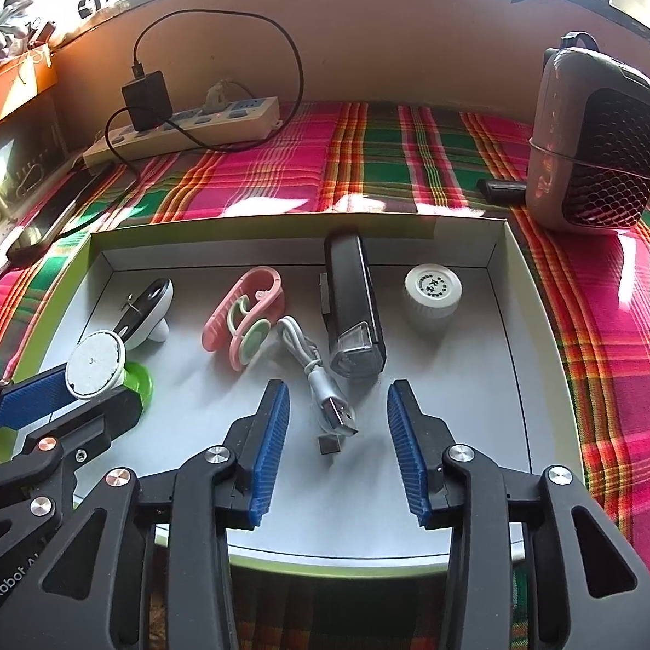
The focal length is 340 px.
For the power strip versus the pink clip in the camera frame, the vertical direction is up.
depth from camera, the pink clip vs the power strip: closer
